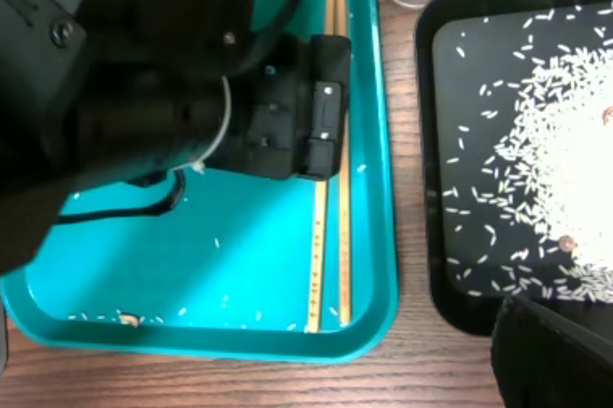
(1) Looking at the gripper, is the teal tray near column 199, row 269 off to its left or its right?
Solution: left
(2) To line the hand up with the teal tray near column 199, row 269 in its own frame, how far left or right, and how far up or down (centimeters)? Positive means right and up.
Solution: -3, -17
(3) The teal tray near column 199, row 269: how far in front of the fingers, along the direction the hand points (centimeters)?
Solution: 22
